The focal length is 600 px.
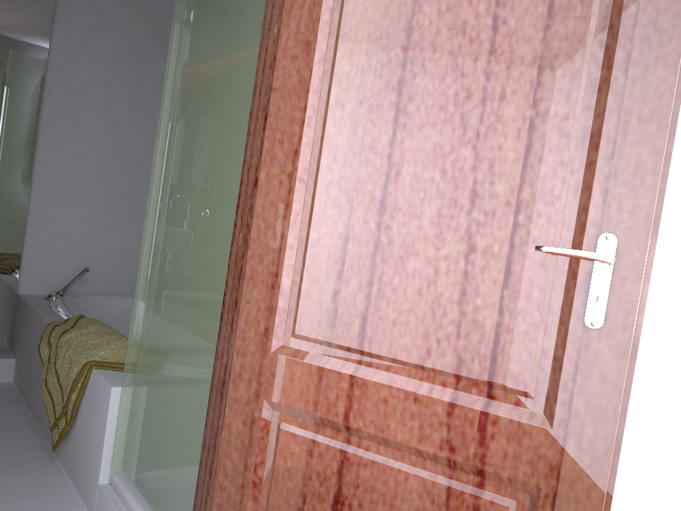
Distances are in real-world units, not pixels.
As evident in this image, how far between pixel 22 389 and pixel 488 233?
2.88 m

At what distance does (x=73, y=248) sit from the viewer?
352cm

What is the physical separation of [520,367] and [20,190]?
125 inches

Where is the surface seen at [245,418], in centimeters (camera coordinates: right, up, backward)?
(-18, -31, -115)

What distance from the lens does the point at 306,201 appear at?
1112 millimetres

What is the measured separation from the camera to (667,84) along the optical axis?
839mm

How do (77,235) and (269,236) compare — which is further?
(77,235)

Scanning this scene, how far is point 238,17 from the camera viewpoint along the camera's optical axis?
1627 millimetres

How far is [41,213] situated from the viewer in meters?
3.40

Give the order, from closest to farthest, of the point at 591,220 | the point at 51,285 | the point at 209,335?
the point at 591,220 < the point at 209,335 < the point at 51,285

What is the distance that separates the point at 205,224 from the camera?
167 cm

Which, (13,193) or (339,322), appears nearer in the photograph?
(339,322)

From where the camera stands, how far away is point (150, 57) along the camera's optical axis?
3652 millimetres

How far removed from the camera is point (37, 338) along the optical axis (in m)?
2.88

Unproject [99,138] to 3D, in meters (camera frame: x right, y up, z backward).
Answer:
(-1.41, 0.69, -3.53)

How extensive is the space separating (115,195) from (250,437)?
284cm

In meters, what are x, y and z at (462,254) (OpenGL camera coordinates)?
(0.20, 0.00, -0.97)

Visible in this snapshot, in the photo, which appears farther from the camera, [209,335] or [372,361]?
[209,335]

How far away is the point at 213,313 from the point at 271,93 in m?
0.66

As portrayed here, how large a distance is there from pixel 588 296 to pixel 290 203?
1.76 feet

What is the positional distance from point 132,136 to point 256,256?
282 centimetres

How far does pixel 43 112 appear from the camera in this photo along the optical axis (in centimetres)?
334

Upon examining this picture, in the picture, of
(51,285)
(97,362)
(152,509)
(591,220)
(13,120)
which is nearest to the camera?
(591,220)
